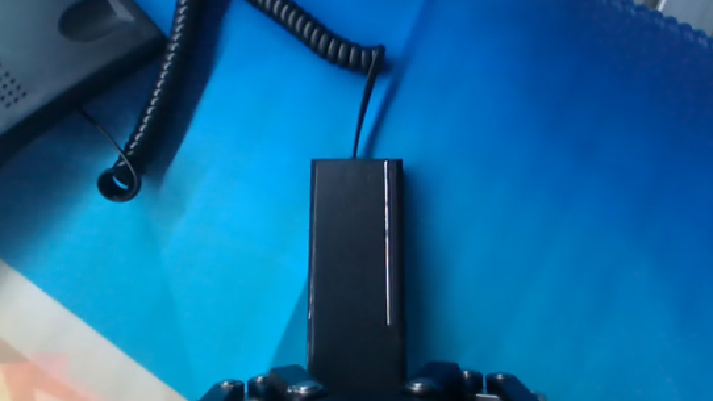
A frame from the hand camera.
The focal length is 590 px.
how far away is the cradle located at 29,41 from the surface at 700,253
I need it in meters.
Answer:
As the crow flies, the surface at 700,253 to the cradle located at 29,41 is 0.339 metres.
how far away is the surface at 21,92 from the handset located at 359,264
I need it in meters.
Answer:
As the crow flies, the handset located at 359,264 to the surface at 21,92 is 0.170 metres.
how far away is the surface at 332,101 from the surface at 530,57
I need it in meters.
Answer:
As the crow flies, the surface at 530,57 to the surface at 332,101 is 0.105 metres.
